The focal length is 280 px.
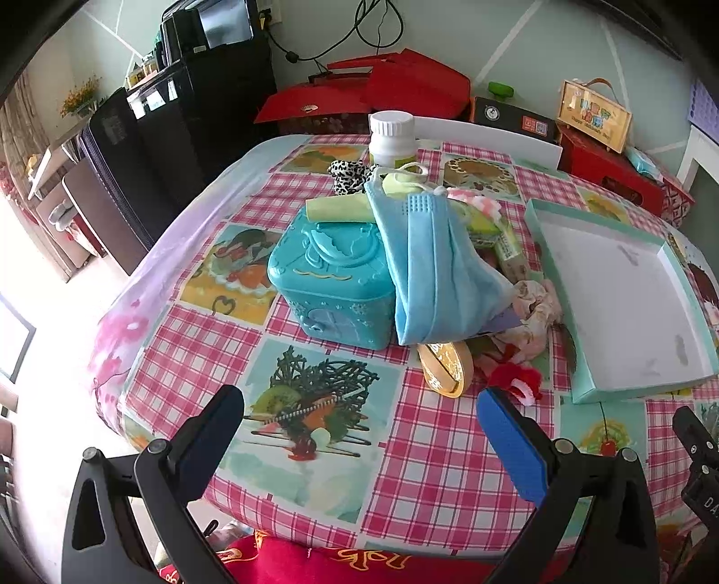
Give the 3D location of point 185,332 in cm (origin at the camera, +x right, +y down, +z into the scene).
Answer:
(-16.5, 2.2, 22.7)

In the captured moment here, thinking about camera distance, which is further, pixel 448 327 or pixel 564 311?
pixel 564 311

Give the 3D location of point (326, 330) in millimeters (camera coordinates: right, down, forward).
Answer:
(-22, 15, 192)

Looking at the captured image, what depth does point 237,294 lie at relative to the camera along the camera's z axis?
0.246 m

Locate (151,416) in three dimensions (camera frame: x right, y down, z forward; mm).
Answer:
(-182, 95, 178)

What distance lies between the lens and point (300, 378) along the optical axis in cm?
19.9

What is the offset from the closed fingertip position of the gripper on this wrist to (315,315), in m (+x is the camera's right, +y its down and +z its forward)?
(-0.027, -0.031, 0.042)

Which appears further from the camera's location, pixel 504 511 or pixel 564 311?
pixel 564 311

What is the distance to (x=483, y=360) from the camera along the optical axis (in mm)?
176

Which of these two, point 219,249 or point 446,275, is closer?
point 446,275

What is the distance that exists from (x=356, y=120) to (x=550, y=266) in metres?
0.598

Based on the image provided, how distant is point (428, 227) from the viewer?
0.128 metres

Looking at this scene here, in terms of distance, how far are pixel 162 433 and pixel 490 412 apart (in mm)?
237

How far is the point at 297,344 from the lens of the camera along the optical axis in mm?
217

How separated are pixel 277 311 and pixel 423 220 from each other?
0.154 metres

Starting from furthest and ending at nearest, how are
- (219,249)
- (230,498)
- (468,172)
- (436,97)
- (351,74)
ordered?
(351,74) > (436,97) > (468,172) > (219,249) > (230,498)

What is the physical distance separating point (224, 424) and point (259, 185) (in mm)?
370

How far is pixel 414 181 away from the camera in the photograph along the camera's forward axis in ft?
0.554

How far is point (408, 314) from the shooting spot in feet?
0.394

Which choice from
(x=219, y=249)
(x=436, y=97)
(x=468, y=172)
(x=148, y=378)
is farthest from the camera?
(x=436, y=97)

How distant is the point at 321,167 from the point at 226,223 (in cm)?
16.7

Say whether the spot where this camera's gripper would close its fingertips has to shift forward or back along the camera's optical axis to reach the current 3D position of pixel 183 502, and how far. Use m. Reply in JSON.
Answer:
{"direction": "back", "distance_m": 0.083}

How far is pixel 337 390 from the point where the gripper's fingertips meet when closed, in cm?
6.6

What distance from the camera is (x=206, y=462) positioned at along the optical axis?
6.8 cm

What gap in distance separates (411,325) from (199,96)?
68.9cm

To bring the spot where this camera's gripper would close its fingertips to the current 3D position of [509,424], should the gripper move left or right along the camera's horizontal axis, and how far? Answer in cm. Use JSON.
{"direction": "right", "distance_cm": 5.1}

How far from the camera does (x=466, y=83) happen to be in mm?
457
